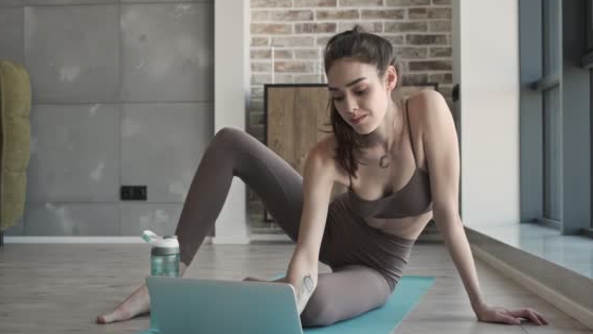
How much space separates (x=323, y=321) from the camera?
197 cm

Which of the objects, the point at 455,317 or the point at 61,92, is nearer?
the point at 455,317

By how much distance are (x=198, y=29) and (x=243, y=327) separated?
3991mm

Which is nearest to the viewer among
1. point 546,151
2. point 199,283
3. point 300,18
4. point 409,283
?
point 199,283

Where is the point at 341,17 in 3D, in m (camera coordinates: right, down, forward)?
(0.33, -1.10, 5.17)

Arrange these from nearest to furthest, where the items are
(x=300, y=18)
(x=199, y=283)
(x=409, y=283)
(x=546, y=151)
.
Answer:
1. (x=199, y=283)
2. (x=409, y=283)
3. (x=546, y=151)
4. (x=300, y=18)

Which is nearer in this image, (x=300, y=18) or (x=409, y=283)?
(x=409, y=283)

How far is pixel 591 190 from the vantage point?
3.25 m

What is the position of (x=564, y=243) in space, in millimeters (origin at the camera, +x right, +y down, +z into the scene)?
(1149, 326, 3003)

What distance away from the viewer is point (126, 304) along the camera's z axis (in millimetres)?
2132

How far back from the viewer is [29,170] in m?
5.24

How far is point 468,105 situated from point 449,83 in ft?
1.78

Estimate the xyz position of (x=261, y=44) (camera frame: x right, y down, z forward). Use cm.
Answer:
(-26, -91, 521)

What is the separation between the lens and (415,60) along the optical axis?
509 centimetres

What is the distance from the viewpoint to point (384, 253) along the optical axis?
7.07ft

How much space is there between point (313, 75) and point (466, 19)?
1173 millimetres

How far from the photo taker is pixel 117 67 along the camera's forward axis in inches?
206

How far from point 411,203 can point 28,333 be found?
114 cm

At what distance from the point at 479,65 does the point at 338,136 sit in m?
2.90

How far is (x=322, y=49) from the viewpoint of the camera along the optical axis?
16.9 feet

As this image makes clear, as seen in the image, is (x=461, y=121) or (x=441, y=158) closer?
(x=441, y=158)

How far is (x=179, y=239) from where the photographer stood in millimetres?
2142

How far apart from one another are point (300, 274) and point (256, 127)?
3.47 metres
